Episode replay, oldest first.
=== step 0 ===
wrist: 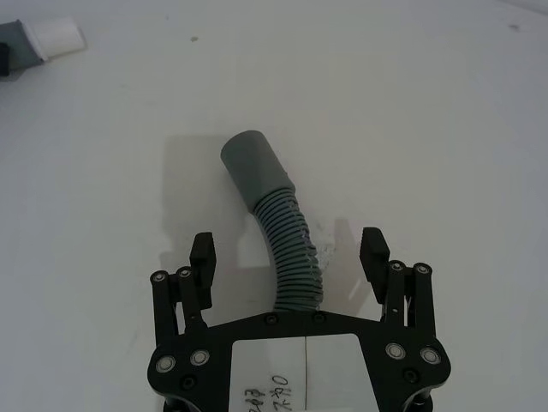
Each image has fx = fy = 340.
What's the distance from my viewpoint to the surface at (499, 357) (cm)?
18.2 centimeters

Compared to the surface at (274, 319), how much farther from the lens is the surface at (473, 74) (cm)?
14.2 centimeters

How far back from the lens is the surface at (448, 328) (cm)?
18.3 centimeters

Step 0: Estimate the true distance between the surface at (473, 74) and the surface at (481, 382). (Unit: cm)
21.7 centimeters

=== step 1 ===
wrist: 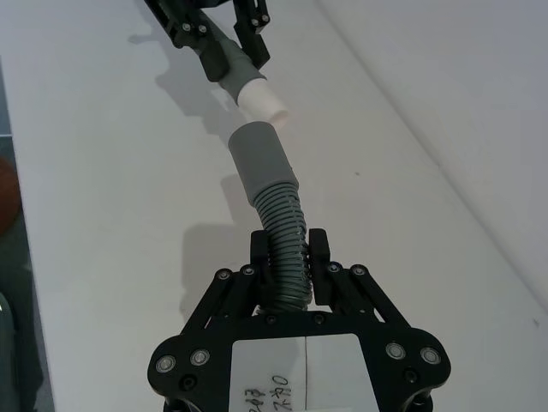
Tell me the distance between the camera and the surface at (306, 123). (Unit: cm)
40.6 centimeters

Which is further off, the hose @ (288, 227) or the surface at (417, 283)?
the surface at (417, 283)

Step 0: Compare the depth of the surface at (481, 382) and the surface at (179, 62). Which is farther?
the surface at (179, 62)

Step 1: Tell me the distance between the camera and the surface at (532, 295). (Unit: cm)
38.2 centimeters

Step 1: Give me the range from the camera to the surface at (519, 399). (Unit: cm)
30.7 centimeters

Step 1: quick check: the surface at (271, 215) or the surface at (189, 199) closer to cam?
the surface at (271, 215)

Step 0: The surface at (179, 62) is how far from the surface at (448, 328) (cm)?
23.7 centimeters

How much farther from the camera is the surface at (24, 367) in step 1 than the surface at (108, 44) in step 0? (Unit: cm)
43.8 centimeters

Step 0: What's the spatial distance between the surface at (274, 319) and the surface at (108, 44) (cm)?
21.9 centimeters

